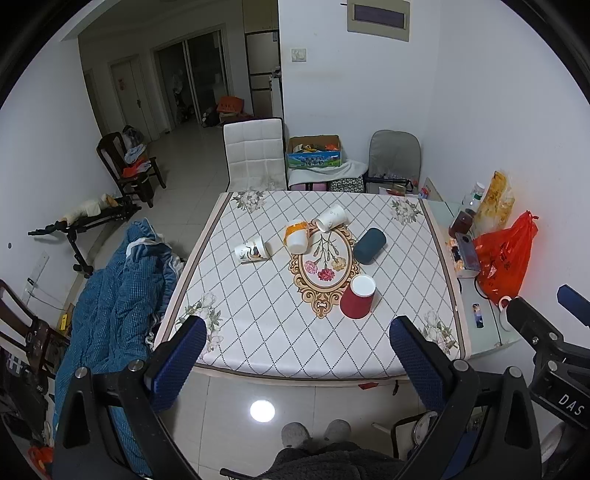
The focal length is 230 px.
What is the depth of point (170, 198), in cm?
229.6
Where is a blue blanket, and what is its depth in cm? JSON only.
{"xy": [117, 302], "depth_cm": 87.9}
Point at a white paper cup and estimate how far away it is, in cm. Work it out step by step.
Location: (295, 240)
Edge pixels: (296, 219), (296, 254)
Span in the image = 254 - 219 = 35 px
Real span ≈ 11.2 cm
Depth = focal length × real span / span in the image = 230 × 11.2 / 35 = 73.6 cm
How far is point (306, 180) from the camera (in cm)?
144.3
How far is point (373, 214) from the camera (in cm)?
84.6
